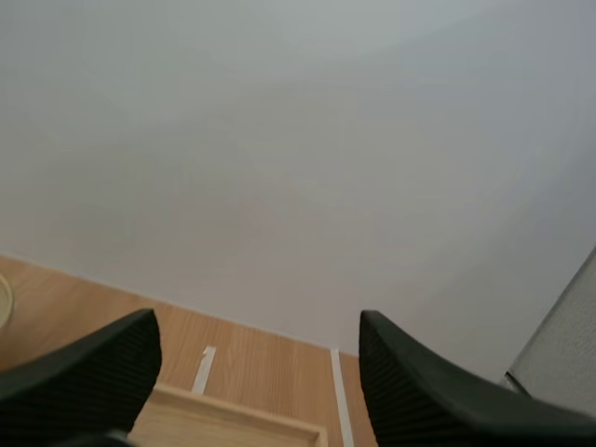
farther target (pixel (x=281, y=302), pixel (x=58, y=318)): pixel (x=281, y=302)
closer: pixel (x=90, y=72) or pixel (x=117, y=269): pixel (x=90, y=72)
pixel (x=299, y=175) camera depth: 41 cm
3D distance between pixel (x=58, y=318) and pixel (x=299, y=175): 31 cm
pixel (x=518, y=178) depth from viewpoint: 41 cm
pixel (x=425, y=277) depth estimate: 46 cm
